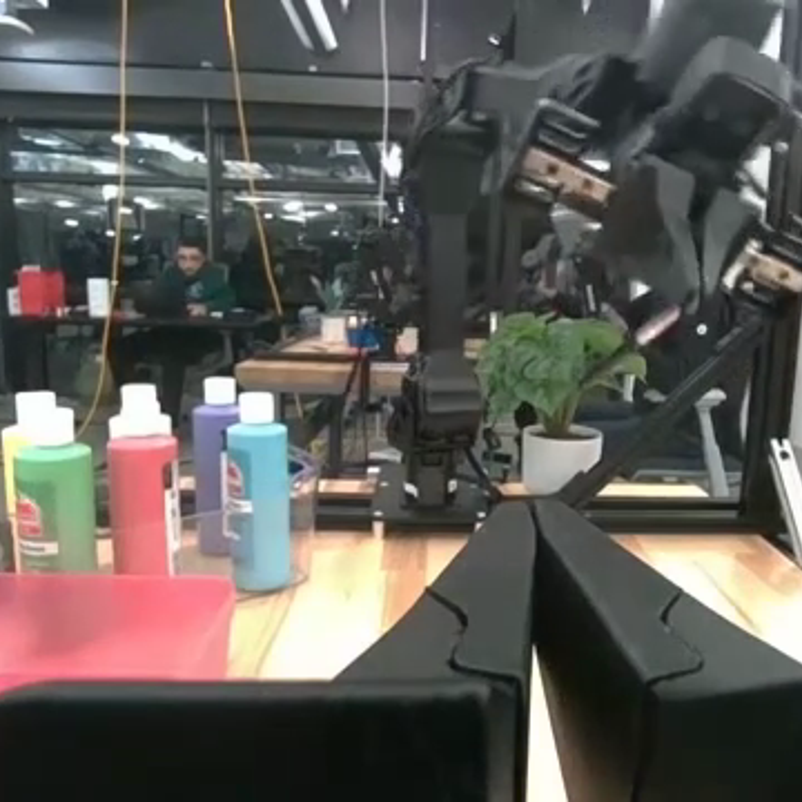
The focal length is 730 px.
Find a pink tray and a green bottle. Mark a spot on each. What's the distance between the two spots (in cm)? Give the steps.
Pink tray: at (5, 631), depth ≈ 49.3 cm
Green bottle: at (54, 520), depth ≈ 50.4 cm
Difference across the image ≈ 8.0 cm
Depth difference = 50.4 - 49.3 = 1.1 cm
Straight-line distance = sqrt(difference across the image^2 + depth difference^2) = sqrt(8.0^2 + 1.1^2) = 8.1 cm
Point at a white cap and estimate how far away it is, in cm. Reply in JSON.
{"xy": [228, 390], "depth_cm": 67.1}
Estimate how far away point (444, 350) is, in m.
0.73
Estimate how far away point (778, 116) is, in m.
0.36
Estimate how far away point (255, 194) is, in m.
4.27
